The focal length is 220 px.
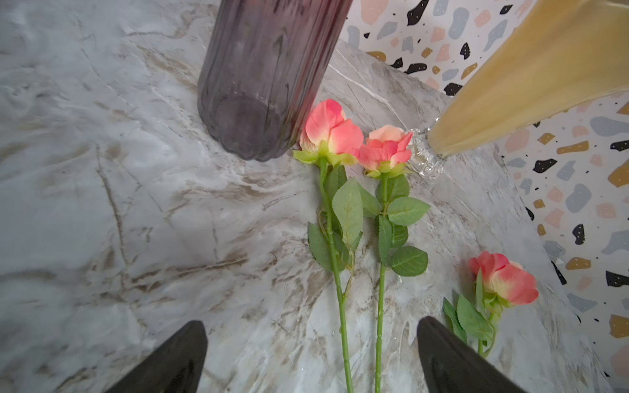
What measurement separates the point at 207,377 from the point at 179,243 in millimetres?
90

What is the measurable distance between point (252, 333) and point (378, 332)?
121mm

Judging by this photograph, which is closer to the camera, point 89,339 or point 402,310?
point 89,339

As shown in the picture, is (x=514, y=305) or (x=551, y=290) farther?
(x=551, y=290)

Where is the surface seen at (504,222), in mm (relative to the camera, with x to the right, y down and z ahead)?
(399, 35, 454)

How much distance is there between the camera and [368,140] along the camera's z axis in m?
0.288

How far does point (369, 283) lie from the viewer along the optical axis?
24.0 cm

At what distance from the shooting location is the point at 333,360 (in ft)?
0.630

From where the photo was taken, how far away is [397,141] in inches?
10.84

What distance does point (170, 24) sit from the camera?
24.1cm

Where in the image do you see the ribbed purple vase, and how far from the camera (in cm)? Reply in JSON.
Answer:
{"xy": [265, 85], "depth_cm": 15.8}

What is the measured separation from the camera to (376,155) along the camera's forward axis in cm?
27.8

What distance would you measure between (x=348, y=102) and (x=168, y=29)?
241 mm

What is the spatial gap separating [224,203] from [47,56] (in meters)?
0.171

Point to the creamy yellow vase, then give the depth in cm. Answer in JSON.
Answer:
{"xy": [545, 81], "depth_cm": 22.6}

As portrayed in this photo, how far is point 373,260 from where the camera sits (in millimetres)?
255

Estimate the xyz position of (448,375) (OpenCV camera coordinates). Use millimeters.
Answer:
(46, 54, 74)

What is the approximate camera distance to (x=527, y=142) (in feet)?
1.968

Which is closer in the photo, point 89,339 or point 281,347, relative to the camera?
point 89,339
